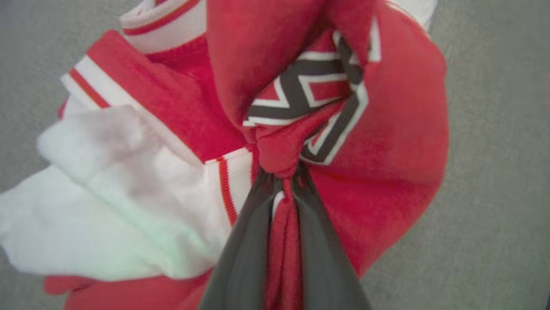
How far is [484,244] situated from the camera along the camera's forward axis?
0.109 meters

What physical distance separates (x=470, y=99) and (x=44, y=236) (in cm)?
24.5

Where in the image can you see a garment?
[386,172]

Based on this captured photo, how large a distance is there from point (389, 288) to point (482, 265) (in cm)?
5.7

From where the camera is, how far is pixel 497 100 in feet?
0.404

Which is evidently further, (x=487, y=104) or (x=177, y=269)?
(x=487, y=104)

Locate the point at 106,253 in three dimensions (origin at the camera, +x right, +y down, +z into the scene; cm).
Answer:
(-8.1, 5.1, 9.7)

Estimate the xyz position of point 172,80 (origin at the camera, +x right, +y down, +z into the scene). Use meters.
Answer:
(-0.053, -0.036, 0.109)

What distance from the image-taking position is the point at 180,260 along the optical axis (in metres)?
0.094

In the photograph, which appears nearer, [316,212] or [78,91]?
[316,212]

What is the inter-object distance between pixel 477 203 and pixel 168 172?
0.544 ft

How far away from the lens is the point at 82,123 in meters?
0.088

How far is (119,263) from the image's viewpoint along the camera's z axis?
3.83 inches

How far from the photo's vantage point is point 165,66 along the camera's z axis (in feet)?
0.367

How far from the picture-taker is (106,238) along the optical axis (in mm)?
97

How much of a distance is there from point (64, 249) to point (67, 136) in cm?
5.8

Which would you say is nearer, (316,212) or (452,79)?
(316,212)

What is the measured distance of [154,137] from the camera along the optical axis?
103mm
